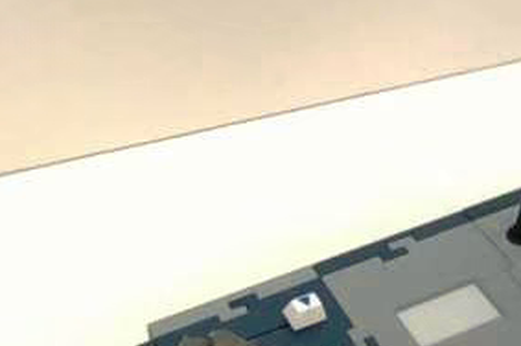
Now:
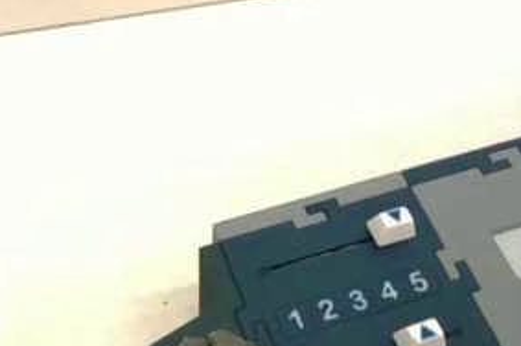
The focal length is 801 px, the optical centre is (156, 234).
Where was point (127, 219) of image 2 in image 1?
[79, 336]
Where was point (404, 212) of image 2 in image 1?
[312, 297]
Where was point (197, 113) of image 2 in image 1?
[139, 236]
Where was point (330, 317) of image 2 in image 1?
out of view
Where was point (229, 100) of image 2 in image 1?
[167, 223]
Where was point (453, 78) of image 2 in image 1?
[366, 188]
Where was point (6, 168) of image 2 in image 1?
out of view
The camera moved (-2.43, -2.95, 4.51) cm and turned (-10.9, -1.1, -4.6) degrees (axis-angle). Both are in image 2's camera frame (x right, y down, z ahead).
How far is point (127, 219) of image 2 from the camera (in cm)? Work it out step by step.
Same point in image 1: (79, 336)
Lens distortion: small
Corrected for the turn = (79, 336) rotated by (10.9, 1.1, 4.6) degrees = (93, 177)
Disparity in y = 177 - 219 = -42 px
Pixels from centre = 177 - 234 = -57 px
Depth = (focal length * move down - pixels from centre * move ahead) / disparity = (801 * (-2.95) - (-57) * 4.51) / (-42) = (-2362.95 - (-257.07)) / (-42) = -2105.88 / (-42) = 50.1 cm
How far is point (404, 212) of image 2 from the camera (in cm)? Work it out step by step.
Same point in image 1: (312, 297)
Lens distortion: small
Corrected for the turn = (312, 297) rotated by (10.9, 1.1, 4.6) degrees = (329, 157)
Disparity in x = 329 - 404 = -75 px
Pixels from centre = 329 - 156 = 173 px
Depth = (focal length * move right - pixels from centre * move ahead) / disparity = (801 * (-2.43) - 173 * 4.51) / (-75) = (-1946.43 - 780.23) / (-75) = -2726.66 / (-75) = 36.4 cm
